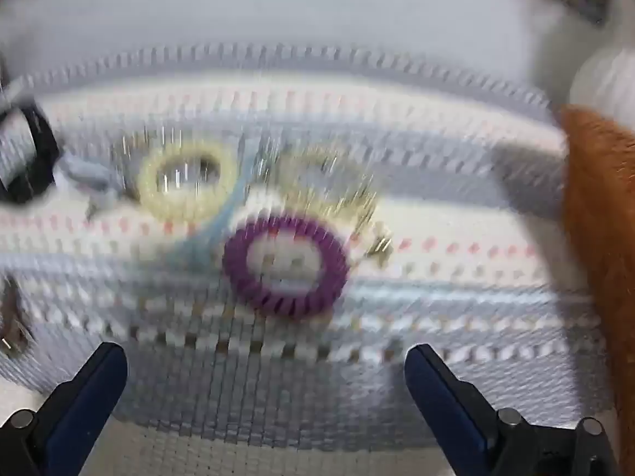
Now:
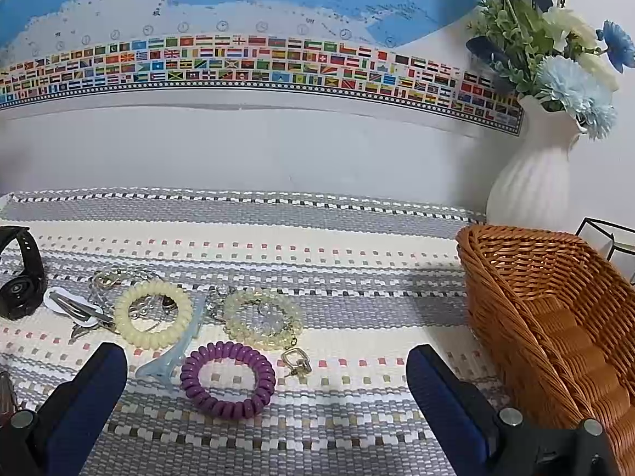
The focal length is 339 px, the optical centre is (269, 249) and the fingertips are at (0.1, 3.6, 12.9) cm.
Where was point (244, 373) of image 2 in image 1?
[306, 255]
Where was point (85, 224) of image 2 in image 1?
[107, 88]
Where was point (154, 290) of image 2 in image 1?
[189, 149]
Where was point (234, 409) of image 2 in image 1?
[294, 306]
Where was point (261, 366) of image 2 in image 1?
[327, 248]
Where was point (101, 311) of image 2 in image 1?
[123, 182]
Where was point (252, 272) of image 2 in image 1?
[312, 124]
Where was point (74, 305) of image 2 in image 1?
[90, 179]
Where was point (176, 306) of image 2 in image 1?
[218, 167]
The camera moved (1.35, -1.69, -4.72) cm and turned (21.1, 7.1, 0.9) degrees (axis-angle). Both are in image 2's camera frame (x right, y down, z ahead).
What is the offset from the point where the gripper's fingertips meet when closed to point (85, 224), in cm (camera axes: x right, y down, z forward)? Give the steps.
In image 1: (107, 88)
Lens distortion: significant, but it mostly cancels in the depth
Corrected for the turn = (107, 88) rotated by (-21.1, -7.1, -0.9) degrees = (69, 221)
Disparity in x = 69 - 85 = -16 px
Pixels from centre = 69 - 269 = -200 px
Depth = (focal length · move right - pixels from centre · move ahead) / disparity = (339 · 1.35 - (-200) · (-4.72)) / (-16) = (457.65 - 944) / (-16) = -486.35 / (-16) = 30.4 cm
Right of the camera ≈ -18.5 cm
Down from the camera ≈ -2.5 cm
From the fingertips = (right, down, depth) - fingertips = (-18.5, -2.5, 30.4) - (0.1, 3.6, 12.9) = (-18.6, -6.1, 17.5) cm
Between the fingers? no
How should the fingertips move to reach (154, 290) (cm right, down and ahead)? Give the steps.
In image 1: (189, 149)
Lens distortion: too large to triangulate
Depth by eye ≈ 22.4 cm
Right of the camera ≈ -8.0 cm
Down from the camera ≈ 2.9 cm
From the fingertips = (right, down, depth) - fingertips = (-8.0, 2.9, 22.4) - (0.1, 3.6, 12.9) = (-8.1, -0.7, 9.5) cm
Between the fingers? no
